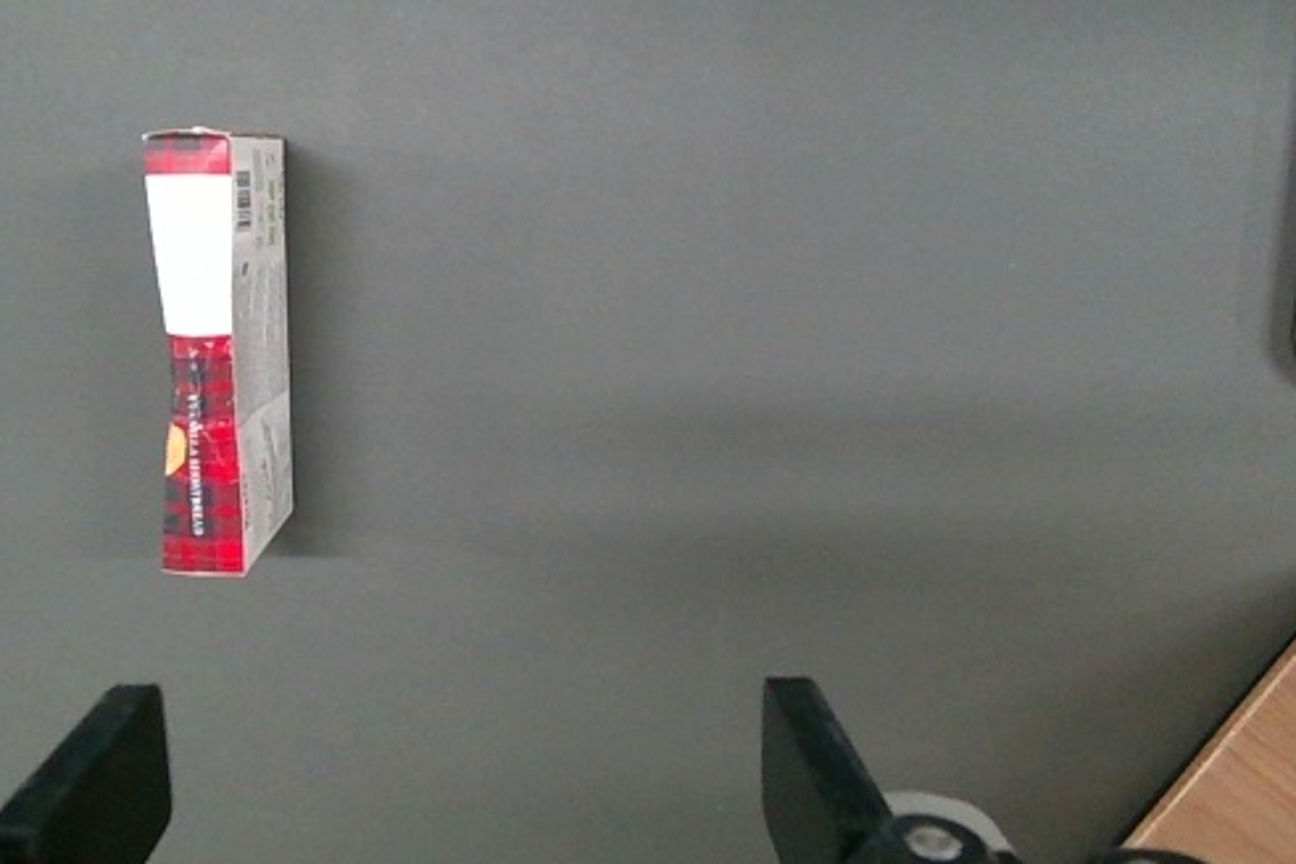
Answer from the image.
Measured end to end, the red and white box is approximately 199 millimetres.
